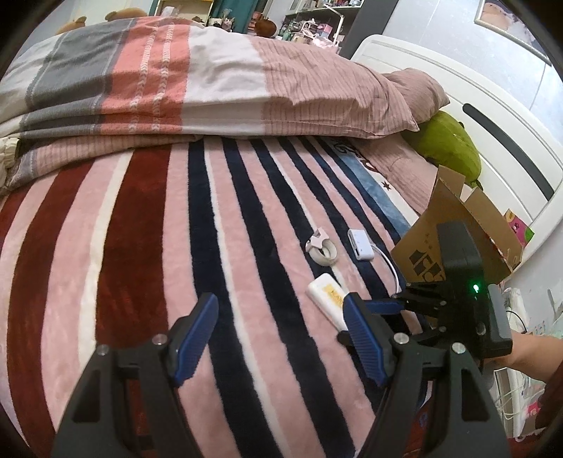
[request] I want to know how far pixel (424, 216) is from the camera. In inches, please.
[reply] 10.5
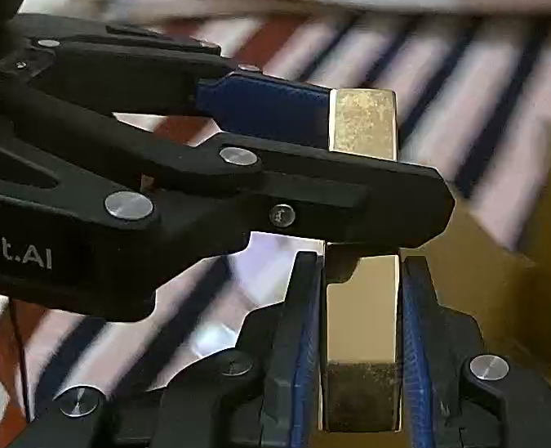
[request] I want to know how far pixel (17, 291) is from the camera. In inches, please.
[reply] 2.7
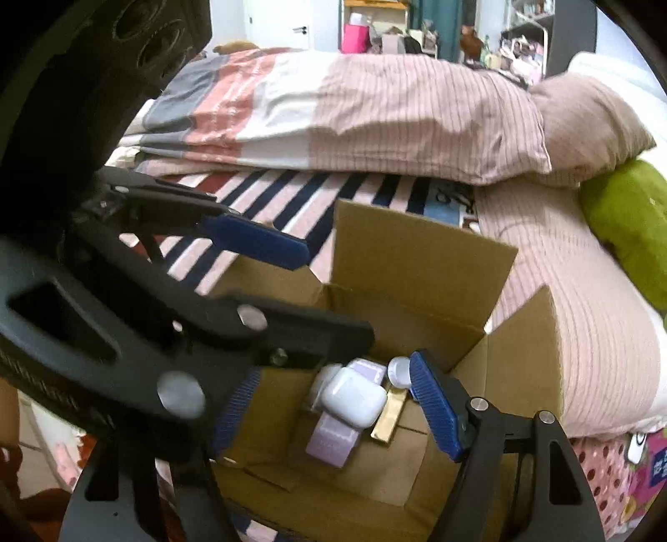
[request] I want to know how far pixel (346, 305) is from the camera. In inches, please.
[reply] 8.5
